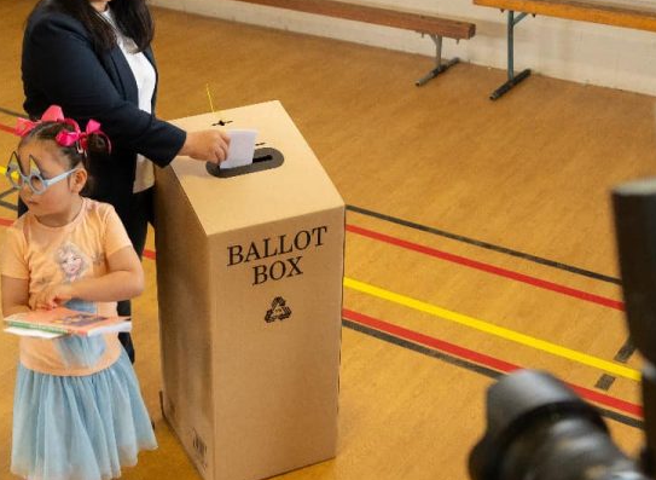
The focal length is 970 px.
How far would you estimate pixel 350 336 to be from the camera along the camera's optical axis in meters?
3.29

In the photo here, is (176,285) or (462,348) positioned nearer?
(176,285)

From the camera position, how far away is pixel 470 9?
565 centimetres

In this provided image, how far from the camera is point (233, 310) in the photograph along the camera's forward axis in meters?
2.37

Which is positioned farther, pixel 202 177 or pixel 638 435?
pixel 638 435

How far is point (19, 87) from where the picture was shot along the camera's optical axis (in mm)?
5417

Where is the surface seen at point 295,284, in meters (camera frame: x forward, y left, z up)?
(2.43, 0.08, -0.11)

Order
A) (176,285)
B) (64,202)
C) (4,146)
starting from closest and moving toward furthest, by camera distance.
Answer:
(64,202)
(176,285)
(4,146)

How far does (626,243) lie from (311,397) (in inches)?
77.0

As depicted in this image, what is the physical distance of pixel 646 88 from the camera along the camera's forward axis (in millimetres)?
5382

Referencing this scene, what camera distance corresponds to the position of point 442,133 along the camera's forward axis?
16.0 feet

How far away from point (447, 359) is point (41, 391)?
1395 mm

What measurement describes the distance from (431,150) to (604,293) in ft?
4.58

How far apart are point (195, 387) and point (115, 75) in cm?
84

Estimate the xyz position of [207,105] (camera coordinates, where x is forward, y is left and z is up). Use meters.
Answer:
(5.07, 0.64, 0.71)

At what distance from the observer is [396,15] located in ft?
18.5

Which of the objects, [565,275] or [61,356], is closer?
[61,356]

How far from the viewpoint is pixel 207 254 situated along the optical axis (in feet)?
7.46

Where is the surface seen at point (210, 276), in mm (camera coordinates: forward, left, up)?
(2298, 278, -85)

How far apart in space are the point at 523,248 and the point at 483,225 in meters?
0.24

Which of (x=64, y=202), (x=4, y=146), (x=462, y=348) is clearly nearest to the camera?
(x=64, y=202)

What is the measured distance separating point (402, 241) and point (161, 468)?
1544 millimetres

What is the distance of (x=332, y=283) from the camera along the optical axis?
2476mm
